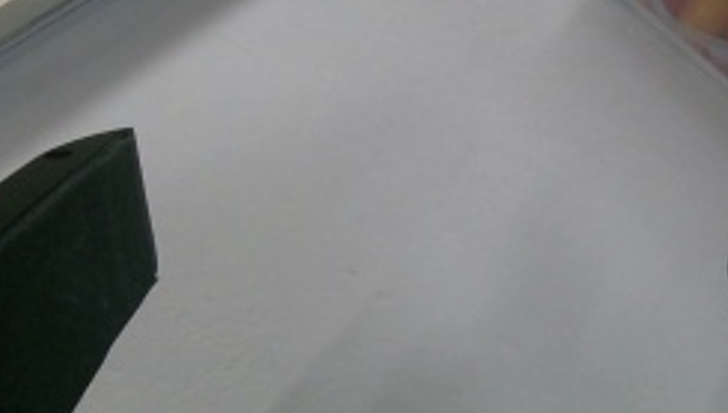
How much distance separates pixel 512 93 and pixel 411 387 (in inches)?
3.52

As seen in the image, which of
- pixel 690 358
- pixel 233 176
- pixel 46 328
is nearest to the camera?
pixel 46 328

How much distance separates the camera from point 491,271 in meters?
0.151

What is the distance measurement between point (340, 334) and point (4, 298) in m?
0.086

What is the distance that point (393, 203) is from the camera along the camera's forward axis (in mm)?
163

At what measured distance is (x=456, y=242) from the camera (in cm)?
15.6

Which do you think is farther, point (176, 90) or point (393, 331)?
point (176, 90)

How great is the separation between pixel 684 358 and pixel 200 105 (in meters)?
0.140

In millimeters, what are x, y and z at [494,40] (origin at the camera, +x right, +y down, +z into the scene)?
(40, -51, 195)

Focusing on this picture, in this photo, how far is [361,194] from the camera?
165mm

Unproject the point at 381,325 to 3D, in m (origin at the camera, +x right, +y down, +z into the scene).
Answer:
(0.004, 0.026, 0.145)

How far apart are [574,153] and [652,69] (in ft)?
0.135

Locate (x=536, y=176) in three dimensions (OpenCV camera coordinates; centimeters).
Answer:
(4.5, -0.8, 16.5)

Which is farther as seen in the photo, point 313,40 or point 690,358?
point 313,40

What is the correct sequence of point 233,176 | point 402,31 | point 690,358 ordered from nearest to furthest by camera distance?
1. point 690,358
2. point 233,176
3. point 402,31

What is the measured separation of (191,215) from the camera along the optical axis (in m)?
0.165

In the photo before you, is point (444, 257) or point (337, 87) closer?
point (444, 257)

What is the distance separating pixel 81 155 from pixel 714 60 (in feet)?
0.535

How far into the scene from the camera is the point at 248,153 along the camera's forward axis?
0.176m

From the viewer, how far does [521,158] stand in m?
0.168

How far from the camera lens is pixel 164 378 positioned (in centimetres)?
14.2

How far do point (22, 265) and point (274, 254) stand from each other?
8.9cm

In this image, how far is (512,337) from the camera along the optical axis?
5.57 inches
